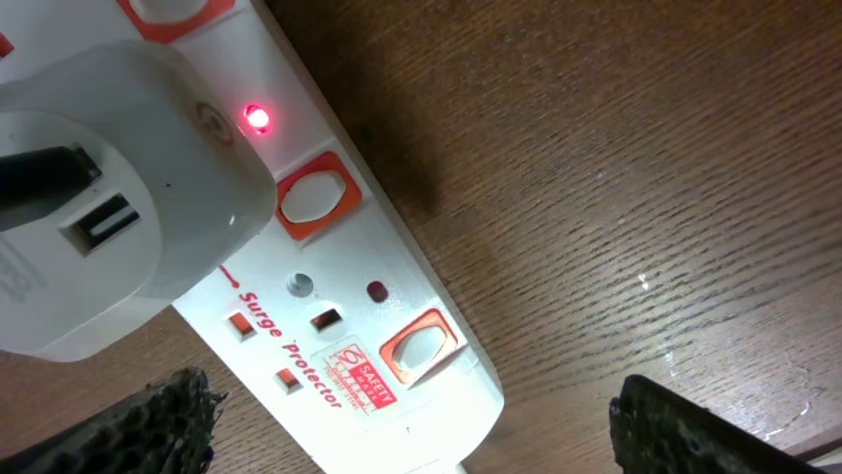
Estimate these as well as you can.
Question: How deep is the small red light at x=255, y=113 relative to the fingertips, in the gripper's pointing direction?
Answer: 3.4 centimeters

Question: For alignment with the small red light at x=255, y=113, how should the TCP move sideways and vertically in the tool frame?
Answer: left: 3.9 centimeters; up: 5.5 centimeters

